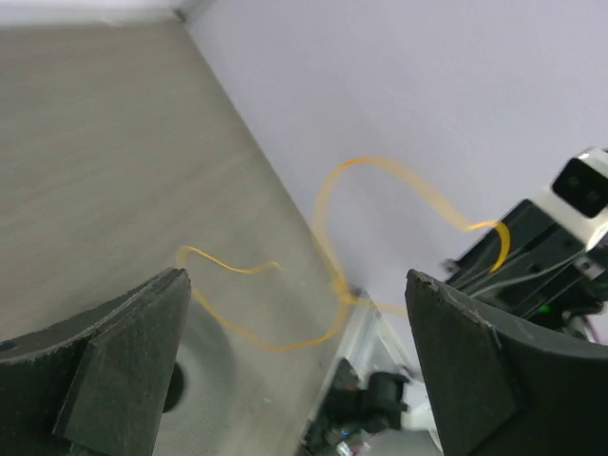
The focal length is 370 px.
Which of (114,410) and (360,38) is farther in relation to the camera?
(360,38)

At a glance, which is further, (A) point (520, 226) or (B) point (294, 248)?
(B) point (294, 248)

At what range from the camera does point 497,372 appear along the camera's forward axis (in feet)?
0.264

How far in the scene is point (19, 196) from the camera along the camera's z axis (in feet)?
1.304

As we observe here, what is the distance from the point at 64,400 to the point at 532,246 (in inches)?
12.32

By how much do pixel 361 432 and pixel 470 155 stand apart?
21.50 inches

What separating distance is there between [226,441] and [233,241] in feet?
0.970

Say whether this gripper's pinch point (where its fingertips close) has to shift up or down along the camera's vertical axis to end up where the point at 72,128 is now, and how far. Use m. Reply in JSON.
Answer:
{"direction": "up", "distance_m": 0.147}

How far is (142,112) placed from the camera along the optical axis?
22.18 inches

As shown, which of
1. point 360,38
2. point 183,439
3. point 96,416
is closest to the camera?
point 96,416

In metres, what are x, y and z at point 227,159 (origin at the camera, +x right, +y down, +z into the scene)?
(-0.142, -0.130, 0.684)

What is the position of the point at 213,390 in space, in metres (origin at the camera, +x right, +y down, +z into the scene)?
(-0.106, 0.186, 0.430)

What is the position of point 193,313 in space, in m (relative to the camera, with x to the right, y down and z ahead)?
(-0.133, 0.100, 0.442)

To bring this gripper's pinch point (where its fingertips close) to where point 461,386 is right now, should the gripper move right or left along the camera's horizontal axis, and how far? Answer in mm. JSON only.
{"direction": "right", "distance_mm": 45}

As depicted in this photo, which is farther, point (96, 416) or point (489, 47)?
point (489, 47)

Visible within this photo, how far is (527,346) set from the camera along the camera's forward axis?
7.2cm

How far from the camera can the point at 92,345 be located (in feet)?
0.260

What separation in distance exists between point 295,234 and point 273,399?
1.061ft

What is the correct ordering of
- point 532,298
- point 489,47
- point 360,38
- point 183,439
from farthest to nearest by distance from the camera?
1. point 360,38
2. point 489,47
3. point 183,439
4. point 532,298

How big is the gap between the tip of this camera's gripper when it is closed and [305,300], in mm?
592

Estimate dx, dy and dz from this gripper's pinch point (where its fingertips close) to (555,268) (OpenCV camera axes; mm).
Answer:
(195, 11, 133)

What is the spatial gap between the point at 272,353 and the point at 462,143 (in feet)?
1.650

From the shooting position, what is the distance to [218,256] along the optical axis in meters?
0.591

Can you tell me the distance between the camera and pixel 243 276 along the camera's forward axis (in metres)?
0.621

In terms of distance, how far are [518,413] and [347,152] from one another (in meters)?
0.725

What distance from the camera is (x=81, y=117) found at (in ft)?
1.585

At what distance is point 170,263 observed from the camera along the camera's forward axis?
51.8 cm
